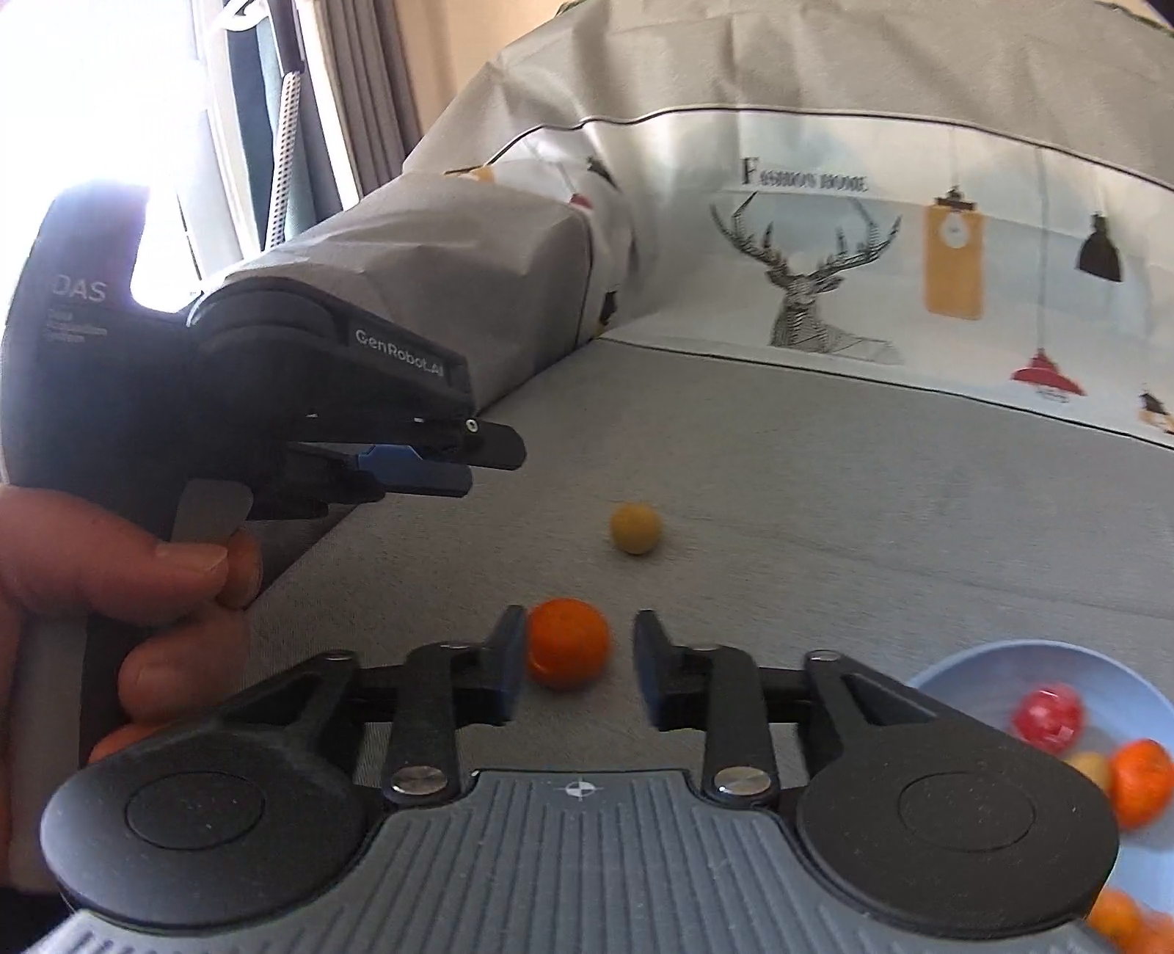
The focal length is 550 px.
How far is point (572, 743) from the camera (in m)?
0.204
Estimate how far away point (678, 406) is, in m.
0.395
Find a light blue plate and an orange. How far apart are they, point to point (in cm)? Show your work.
Light blue plate: at (984, 680), depth ≈ 16.6 cm
Orange: at (569, 634), depth ≈ 21.7 cm
Difference across the image ≈ 16.6 cm
Depth difference = 21.7 - 16.6 = 5.1 cm
Distance = sqrt(difference across the image^2 + depth difference^2) = sqrt(16.6^2 + 5.1^2) = 17.4 cm
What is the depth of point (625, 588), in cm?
26.8
